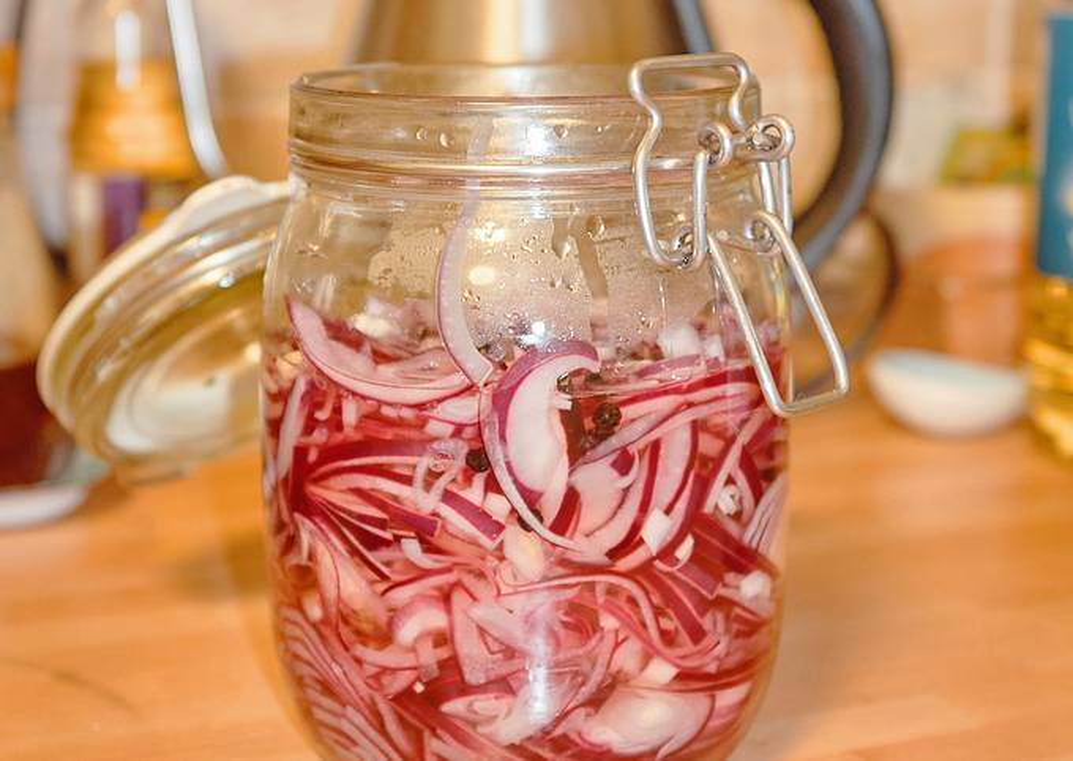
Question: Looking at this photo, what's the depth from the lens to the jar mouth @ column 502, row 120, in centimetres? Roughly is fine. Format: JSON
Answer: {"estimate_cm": 44}

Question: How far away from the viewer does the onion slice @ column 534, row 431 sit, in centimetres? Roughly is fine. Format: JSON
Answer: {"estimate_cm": 45}

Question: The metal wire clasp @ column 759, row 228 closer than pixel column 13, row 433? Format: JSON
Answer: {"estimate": true}

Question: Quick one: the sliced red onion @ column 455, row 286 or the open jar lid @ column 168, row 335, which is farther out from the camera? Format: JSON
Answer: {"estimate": "open jar lid"}

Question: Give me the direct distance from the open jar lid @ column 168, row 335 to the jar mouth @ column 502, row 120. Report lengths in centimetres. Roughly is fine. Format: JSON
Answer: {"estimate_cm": 13}

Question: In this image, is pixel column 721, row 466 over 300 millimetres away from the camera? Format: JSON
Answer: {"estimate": true}

